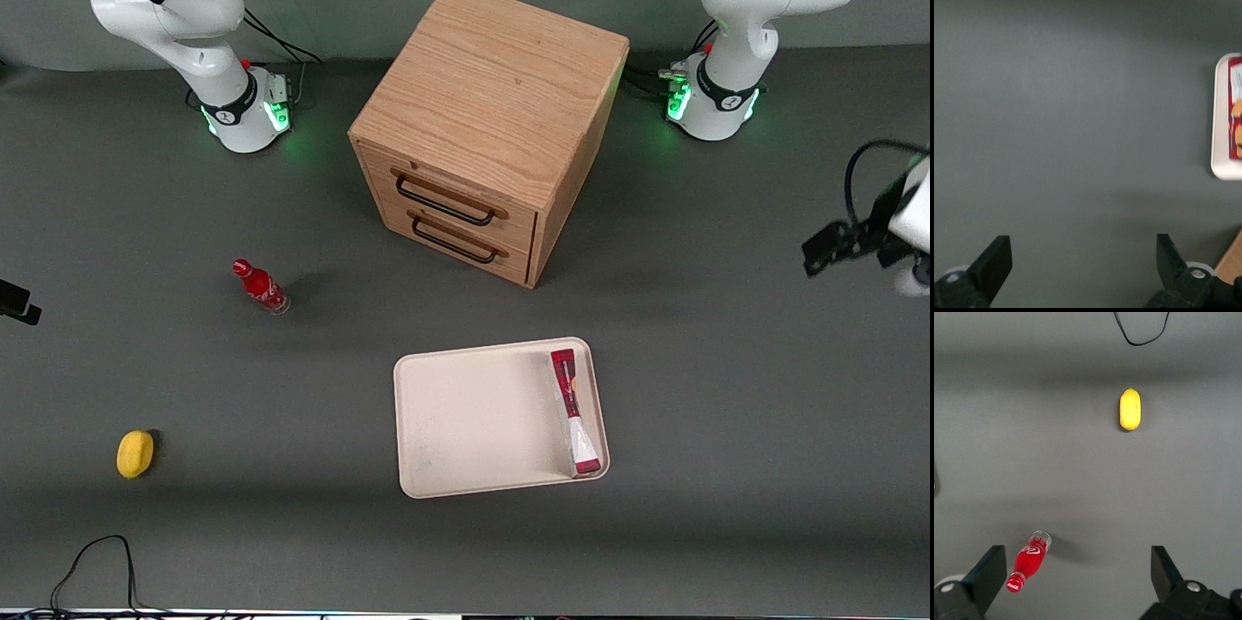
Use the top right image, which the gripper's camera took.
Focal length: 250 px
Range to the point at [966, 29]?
532 mm
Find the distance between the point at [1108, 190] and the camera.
559 mm
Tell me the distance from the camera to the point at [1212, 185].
547 mm
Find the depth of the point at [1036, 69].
536 mm
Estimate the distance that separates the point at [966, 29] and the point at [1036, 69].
165 mm
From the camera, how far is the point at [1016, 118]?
549 mm
